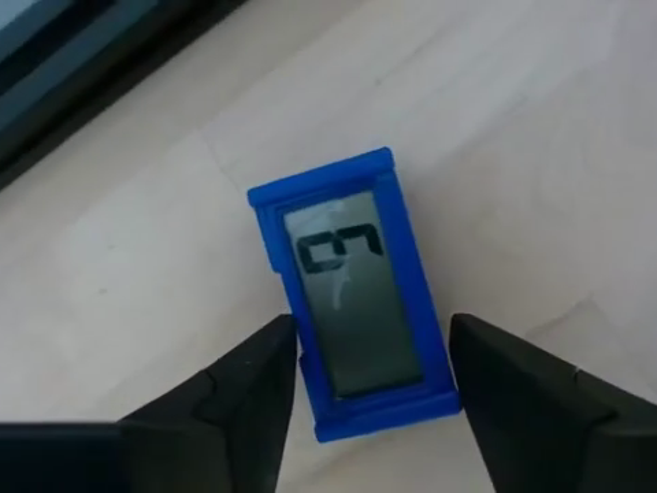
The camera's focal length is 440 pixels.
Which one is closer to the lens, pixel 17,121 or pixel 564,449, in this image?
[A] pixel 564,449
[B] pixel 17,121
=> [A]
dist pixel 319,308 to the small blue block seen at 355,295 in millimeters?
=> 9mm
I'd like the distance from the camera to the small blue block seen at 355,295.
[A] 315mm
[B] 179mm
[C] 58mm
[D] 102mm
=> [D]
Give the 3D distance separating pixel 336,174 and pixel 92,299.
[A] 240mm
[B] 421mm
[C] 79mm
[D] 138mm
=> [C]
